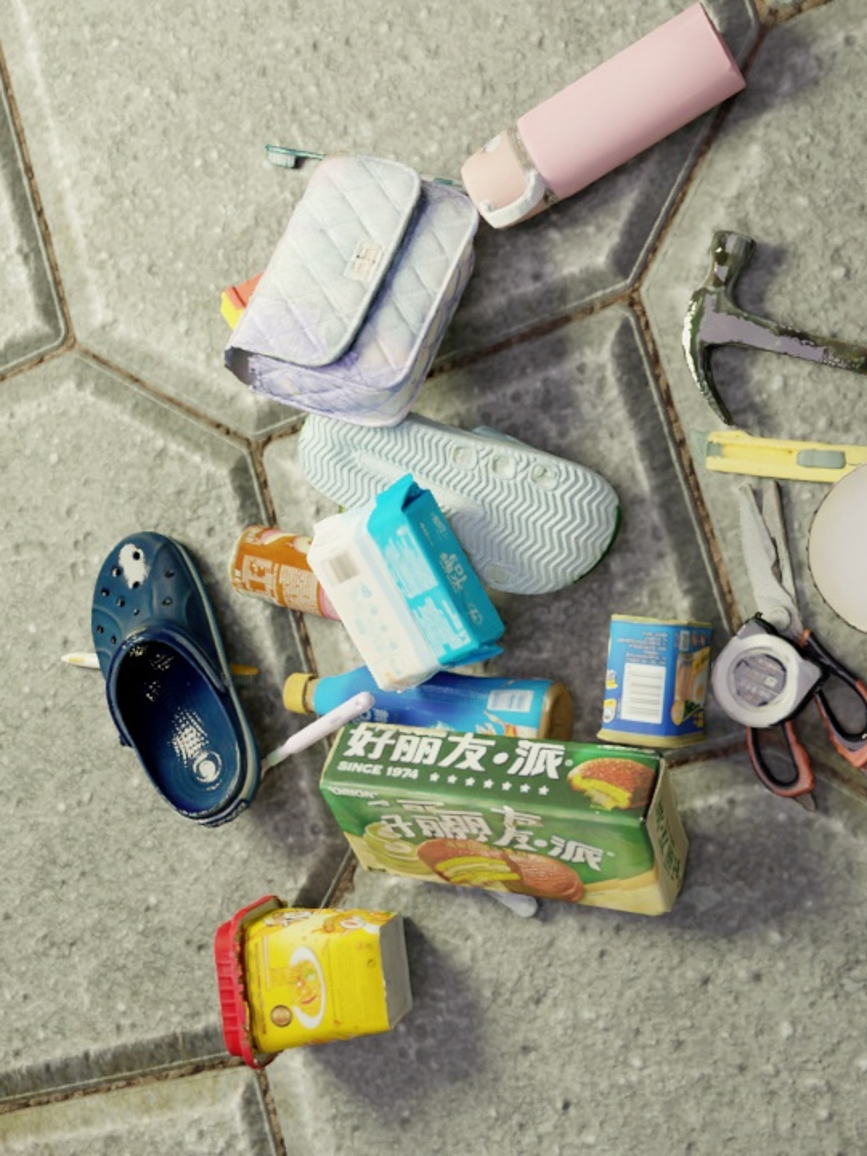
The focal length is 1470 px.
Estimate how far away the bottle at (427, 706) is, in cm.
108.8
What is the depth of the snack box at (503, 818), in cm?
103.1
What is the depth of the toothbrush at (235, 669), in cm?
121.5
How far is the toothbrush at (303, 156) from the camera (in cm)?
113.5
